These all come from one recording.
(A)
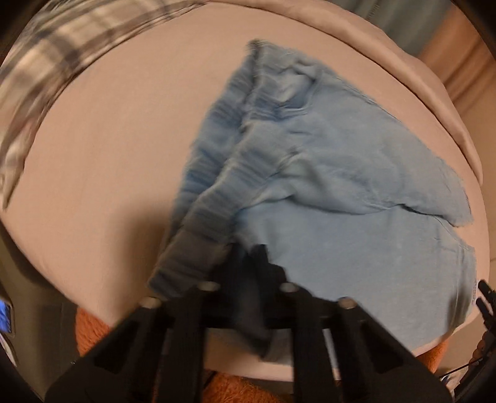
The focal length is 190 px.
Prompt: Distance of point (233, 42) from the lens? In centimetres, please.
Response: 21.6

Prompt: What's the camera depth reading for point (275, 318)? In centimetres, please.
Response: 6.4

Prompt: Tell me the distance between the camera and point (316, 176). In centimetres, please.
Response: 13.5

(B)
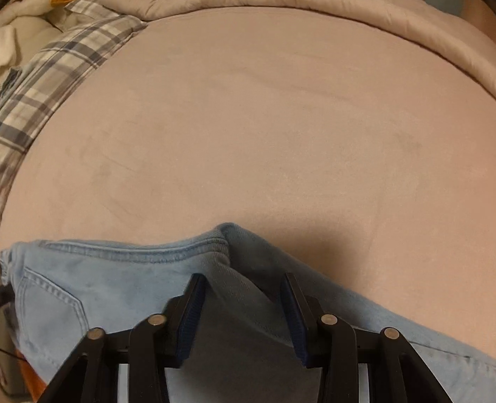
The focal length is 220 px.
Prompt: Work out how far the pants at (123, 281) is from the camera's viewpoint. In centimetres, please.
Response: 12.2

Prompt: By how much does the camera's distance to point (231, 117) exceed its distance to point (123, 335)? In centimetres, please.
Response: 11.7

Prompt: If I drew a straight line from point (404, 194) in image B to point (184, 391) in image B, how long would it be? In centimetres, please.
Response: 20.3

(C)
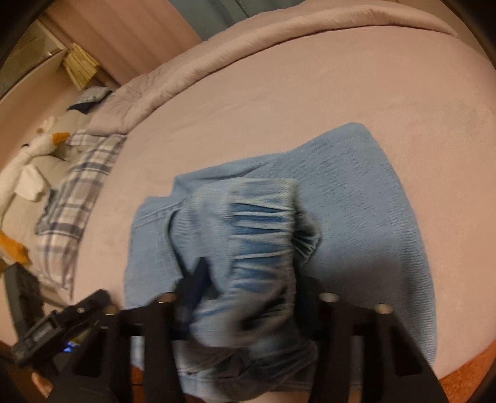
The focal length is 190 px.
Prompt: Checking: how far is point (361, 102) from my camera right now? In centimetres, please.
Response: 15.4

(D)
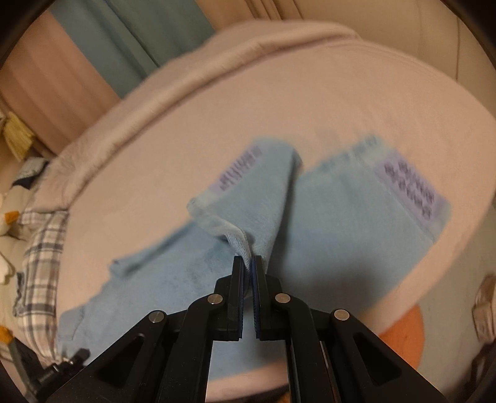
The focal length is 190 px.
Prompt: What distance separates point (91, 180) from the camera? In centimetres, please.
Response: 59.7

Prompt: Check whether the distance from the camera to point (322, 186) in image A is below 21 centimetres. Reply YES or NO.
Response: YES

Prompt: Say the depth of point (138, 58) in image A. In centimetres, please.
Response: 15.4

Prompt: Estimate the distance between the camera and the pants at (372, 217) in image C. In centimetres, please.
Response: 9.7

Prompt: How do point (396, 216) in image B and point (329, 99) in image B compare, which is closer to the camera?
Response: point (396, 216) in image B

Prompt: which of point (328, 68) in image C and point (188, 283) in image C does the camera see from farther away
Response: point (328, 68) in image C

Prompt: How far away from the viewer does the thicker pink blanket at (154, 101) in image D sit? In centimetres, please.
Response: 49.7

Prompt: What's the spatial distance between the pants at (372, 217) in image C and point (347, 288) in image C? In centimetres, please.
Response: 4.5

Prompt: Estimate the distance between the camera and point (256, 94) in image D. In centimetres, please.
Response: 33.7

